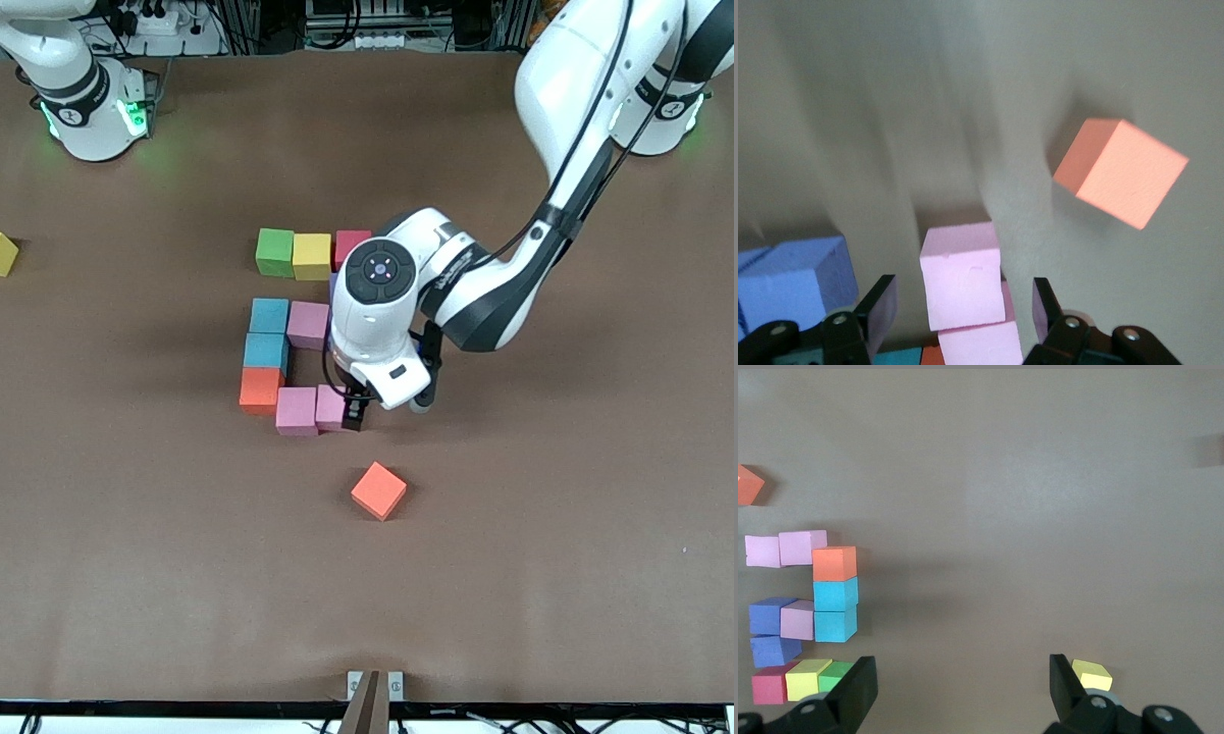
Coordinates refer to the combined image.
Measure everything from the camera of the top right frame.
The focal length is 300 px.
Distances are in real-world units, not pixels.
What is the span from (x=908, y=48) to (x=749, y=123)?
146 millimetres

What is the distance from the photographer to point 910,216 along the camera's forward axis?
10.51 inches

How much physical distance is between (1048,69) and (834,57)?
17.4cm

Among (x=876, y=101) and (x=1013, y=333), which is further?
(x=876, y=101)

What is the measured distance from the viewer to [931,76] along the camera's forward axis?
0.790 feet

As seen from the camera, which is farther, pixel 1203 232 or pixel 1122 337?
pixel 1203 232

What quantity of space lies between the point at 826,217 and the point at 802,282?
0.066 meters

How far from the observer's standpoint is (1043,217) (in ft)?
0.902

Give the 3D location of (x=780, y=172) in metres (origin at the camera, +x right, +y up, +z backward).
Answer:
(-0.174, 0.012, -0.251)

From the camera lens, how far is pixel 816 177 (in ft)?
0.833

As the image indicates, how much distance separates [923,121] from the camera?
0.249 m

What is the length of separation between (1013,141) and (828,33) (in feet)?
0.560

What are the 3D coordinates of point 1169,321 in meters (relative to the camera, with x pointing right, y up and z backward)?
(0.199, -0.145, -0.311)

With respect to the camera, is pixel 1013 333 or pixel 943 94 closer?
pixel 1013 333

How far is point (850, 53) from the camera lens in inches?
9.18

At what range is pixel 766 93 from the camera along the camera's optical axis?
23.6 centimetres

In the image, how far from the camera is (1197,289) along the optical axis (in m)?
0.304
